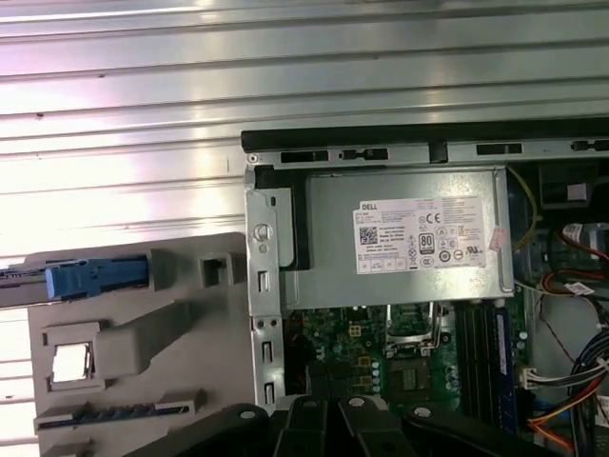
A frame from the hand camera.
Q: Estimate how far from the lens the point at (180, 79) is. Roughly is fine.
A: 15 in.
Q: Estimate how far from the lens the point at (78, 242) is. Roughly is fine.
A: 15 in.
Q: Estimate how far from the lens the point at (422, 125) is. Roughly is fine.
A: 8 in.
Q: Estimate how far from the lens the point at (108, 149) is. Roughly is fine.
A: 15 in.
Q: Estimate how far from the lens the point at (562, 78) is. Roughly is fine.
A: 16 in.
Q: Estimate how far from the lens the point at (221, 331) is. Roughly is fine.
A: 14 in.
